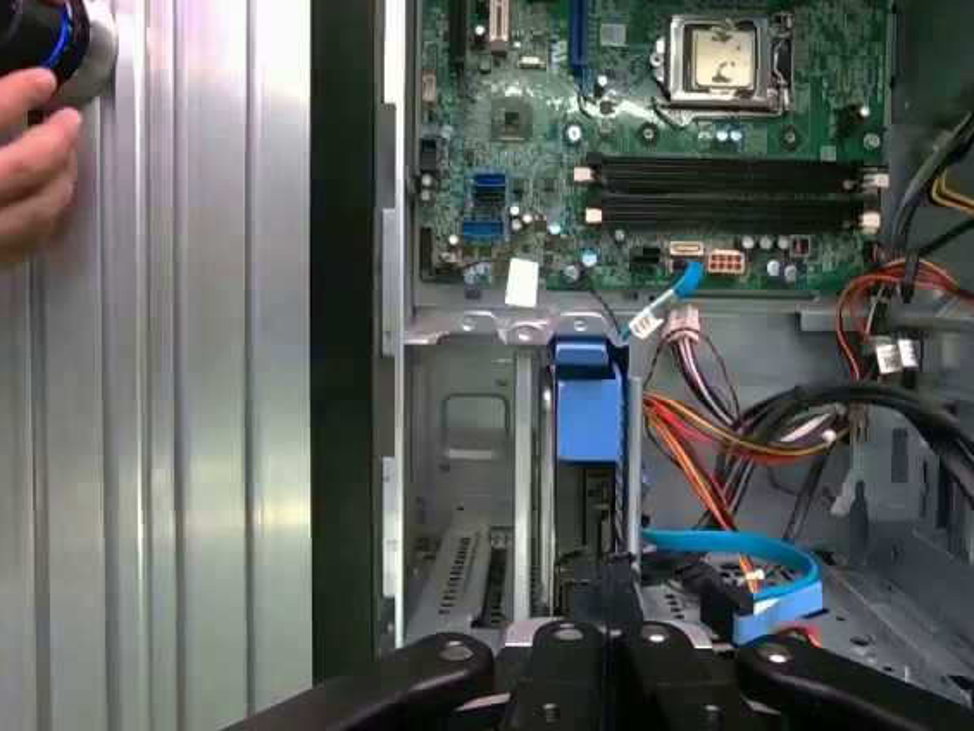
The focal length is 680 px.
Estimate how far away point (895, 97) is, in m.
0.362
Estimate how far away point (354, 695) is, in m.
0.094
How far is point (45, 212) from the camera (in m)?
0.336
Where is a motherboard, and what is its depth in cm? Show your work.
Position in the image: (655, 76)
Edges: (419, 93), (888, 99)
Size in pixels = sqrt((888 - 419)^2 + (99 - 93)^2) = 469 px
Real size: about 24.5 cm
Distance from the camera = focal length * real size / size in pixels = 680 * 24.5 / 469 = 35.5 cm
